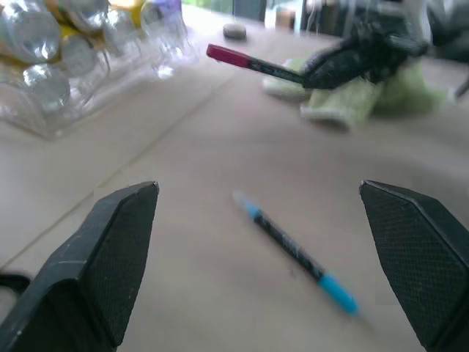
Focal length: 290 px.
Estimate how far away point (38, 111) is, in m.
0.338
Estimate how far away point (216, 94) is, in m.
0.424
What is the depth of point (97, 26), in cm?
36.0
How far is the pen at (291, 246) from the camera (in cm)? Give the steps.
Physical size ≈ 14.2 cm
Opposite edges: (235, 192), (357, 311)
Size in pixels = √((357 - 235)² + (311 - 192)²) = 170 px
Distance = focal length · physical size / size in pixels = 290 · 14.2 / 170 = 24.2 cm
